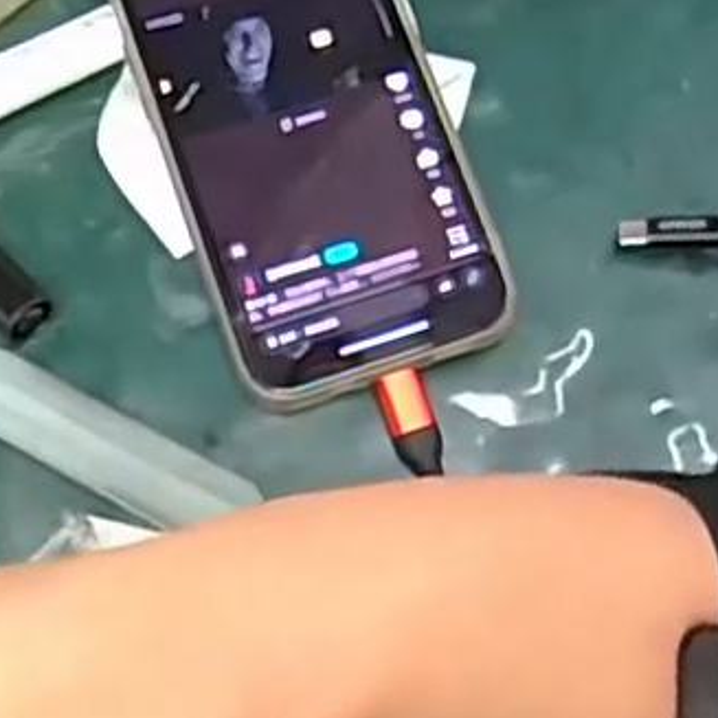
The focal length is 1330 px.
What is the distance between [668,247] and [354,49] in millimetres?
98

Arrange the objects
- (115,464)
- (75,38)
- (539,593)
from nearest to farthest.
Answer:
(539,593), (115,464), (75,38)

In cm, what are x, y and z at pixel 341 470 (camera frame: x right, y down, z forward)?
(-0.4, 2.8, 33.4)

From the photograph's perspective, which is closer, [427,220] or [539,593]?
[539,593]

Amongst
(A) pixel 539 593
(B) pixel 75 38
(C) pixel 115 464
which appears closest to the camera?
(A) pixel 539 593

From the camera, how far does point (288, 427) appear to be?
13.20 inches

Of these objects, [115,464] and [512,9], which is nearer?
[115,464]

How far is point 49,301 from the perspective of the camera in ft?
1.13

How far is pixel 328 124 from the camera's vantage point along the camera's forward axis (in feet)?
1.13

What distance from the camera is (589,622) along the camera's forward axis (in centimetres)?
18.5

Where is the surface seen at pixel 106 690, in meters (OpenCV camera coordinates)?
(-0.030, 0.040, 0.161)

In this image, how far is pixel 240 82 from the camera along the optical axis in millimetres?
347

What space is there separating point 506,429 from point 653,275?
2.29 inches

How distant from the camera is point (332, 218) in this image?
0.34m

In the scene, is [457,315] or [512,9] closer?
[457,315]

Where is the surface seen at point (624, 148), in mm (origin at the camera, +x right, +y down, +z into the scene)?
(73, -58, 363)

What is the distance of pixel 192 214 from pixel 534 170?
9.4 centimetres

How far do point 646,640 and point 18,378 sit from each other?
19.5cm

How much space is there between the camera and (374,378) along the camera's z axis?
1.088 feet

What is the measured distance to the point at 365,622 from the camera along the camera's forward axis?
177 millimetres

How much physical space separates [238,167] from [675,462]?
0.13 metres

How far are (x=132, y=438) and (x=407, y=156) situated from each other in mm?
100

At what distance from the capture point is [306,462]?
0.33 m
